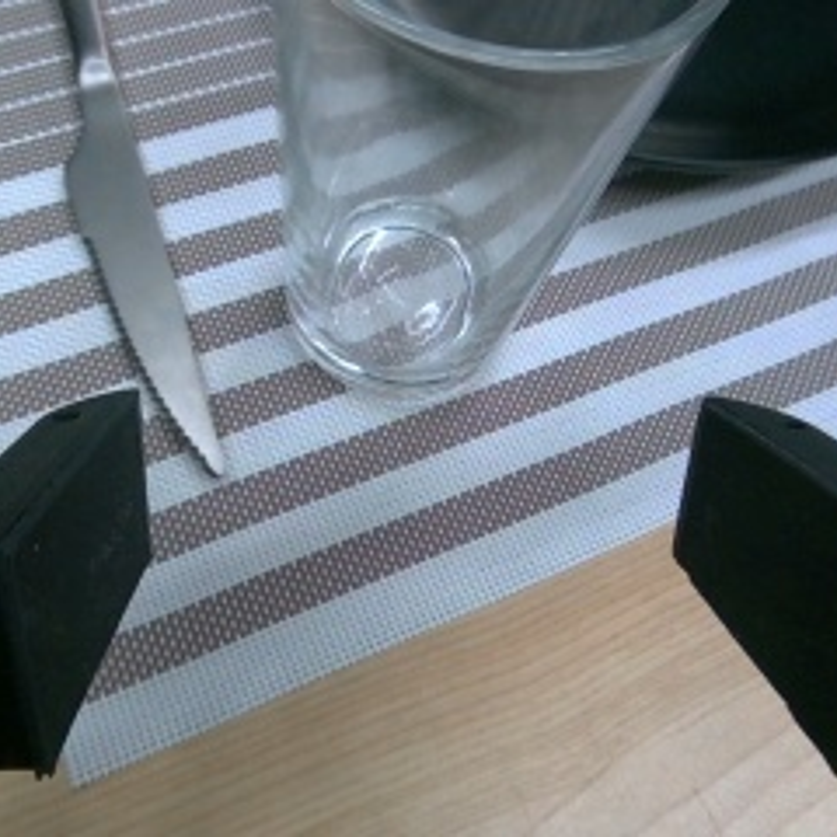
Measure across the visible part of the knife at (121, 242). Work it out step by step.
Actual span ~ 1.9 cm
Opposite edges: (87, 252), (157, 232)
Span in pixels = sqrt((157 - 87)**2 + (252 - 232)**2) = 73 px
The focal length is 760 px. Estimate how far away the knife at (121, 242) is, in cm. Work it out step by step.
Depth = focal length * actual span / span in pixels = 760 * 1.9 / 73 = 19.8 cm
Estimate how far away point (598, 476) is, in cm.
18.5
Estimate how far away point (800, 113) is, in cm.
20.4
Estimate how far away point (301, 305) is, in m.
0.176
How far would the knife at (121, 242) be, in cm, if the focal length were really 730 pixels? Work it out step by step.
Depth = focal length * actual span / span in pixels = 730 * 1.9 / 73 = 19.0 cm
